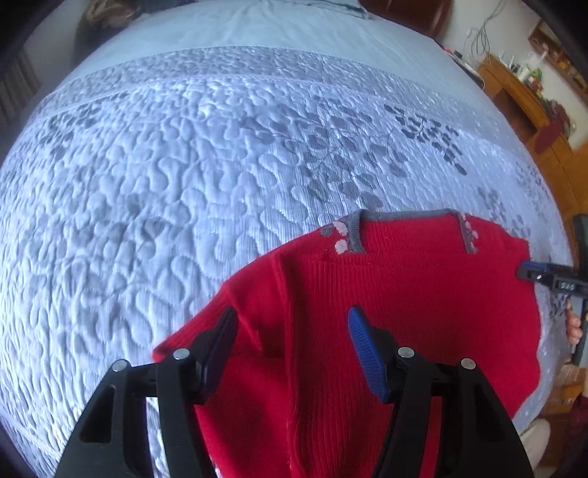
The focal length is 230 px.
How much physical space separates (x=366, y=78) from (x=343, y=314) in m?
0.44

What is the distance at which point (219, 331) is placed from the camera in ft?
0.30

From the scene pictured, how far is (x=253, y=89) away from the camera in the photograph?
249 millimetres

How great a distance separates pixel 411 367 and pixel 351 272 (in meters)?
0.11

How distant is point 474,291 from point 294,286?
21.2cm

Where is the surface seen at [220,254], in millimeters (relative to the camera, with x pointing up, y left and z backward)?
(-3, 56, -167)

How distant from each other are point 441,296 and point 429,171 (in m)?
0.19

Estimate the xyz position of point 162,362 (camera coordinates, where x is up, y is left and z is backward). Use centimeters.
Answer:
(-4.2, 4.8, -6.6)

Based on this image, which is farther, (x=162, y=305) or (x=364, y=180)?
(x=364, y=180)

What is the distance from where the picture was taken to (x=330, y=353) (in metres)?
0.14

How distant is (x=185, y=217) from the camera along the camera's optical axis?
0.564 feet

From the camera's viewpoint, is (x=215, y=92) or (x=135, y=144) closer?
(x=135, y=144)

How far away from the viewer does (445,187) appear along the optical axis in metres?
0.26

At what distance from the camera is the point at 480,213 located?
26.1cm

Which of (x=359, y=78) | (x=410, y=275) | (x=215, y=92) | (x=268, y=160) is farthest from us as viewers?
(x=359, y=78)

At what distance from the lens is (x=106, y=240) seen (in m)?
0.14

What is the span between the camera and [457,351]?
6.33 inches

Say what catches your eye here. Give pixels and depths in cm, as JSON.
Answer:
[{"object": "grey neckband", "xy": [409, 216], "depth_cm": 21.6}, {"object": "quilted grey-and-white leaf-pattern bedspread", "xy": [184, 184], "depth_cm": 18.2}]
